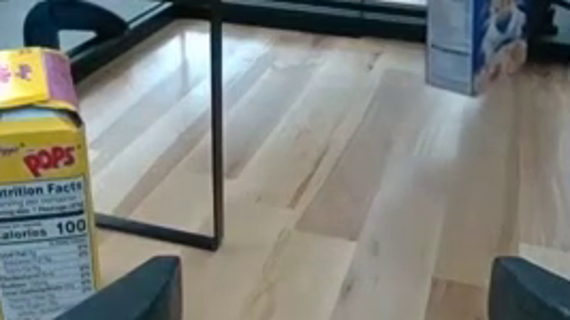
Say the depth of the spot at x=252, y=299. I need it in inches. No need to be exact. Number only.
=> 14
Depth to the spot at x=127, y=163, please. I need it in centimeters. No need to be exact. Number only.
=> 47
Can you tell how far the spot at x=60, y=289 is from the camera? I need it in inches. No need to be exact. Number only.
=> 11
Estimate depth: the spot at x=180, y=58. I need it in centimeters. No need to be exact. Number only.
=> 66
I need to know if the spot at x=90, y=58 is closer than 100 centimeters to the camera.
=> Yes
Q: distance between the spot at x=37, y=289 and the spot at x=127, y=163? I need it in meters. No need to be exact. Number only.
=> 0.21
